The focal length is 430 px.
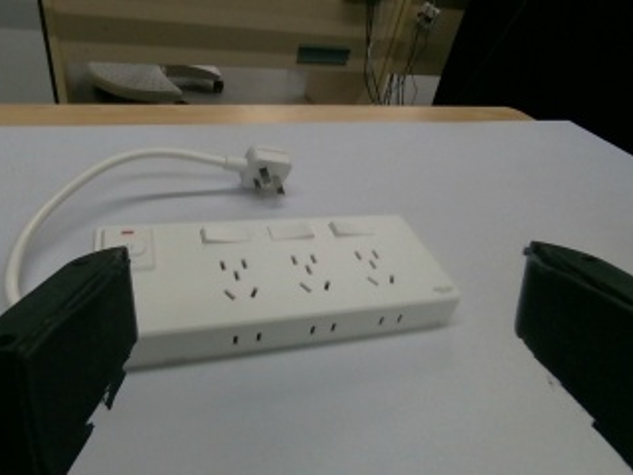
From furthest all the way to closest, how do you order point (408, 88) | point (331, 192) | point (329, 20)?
point (408, 88)
point (329, 20)
point (331, 192)

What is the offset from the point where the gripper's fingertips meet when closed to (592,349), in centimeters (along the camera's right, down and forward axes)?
(4.7, 1.2, -3.6)

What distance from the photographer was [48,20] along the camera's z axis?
3.729 feet

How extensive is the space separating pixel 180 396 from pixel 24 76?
53.20 inches

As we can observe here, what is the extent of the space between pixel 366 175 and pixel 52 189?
27.2 centimetres

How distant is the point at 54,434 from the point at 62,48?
146.0 cm

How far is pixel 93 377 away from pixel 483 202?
41.2 centimetres

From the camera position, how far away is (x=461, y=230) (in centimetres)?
37.9

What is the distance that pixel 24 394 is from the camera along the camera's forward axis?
5.6 centimetres

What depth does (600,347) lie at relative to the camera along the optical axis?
77 millimetres

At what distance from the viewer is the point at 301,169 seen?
40.3 cm

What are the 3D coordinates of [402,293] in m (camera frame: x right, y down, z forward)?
(0.051, 0.034, 0.262)

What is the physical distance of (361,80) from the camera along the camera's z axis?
1.781 meters

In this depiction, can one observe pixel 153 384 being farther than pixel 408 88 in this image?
No

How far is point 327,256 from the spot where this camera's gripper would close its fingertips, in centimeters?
15.9

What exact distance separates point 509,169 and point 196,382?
428 millimetres

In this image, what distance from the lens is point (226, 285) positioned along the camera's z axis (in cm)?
23.4

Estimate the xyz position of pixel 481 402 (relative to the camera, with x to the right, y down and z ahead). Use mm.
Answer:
(91, 91, 244)

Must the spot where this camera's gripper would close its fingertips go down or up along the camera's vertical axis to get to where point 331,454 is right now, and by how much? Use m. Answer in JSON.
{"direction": "down", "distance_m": 0.094}

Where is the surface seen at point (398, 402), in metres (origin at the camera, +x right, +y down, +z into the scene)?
(0.043, 0.088, 0.232)

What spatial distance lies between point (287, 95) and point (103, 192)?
2003mm

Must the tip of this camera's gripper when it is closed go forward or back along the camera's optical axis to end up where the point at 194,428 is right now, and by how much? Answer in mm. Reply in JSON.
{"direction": "forward", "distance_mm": 81}

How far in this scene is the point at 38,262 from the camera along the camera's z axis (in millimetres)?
248

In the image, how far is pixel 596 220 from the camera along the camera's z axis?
17.64 inches

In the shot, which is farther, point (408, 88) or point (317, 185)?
point (408, 88)

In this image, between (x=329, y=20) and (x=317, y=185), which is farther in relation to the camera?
(x=329, y=20)

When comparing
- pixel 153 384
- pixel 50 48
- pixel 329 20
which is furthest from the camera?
pixel 329 20
